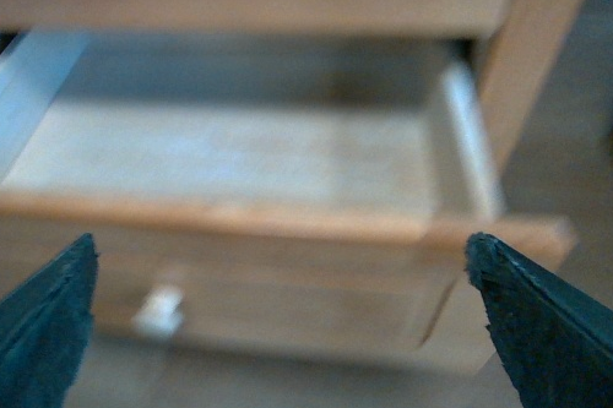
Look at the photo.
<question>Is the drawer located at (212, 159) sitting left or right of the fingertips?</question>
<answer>left</answer>
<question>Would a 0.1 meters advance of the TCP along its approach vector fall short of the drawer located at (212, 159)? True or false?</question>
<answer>true</answer>
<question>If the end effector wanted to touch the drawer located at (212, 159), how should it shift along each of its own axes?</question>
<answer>left by 0.029 meters, down by 0.143 meters and forward by 0.257 meters</answer>
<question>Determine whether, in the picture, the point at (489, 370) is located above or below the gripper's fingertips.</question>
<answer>below</answer>
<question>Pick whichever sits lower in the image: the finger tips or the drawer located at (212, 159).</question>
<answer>the finger tips</answer>
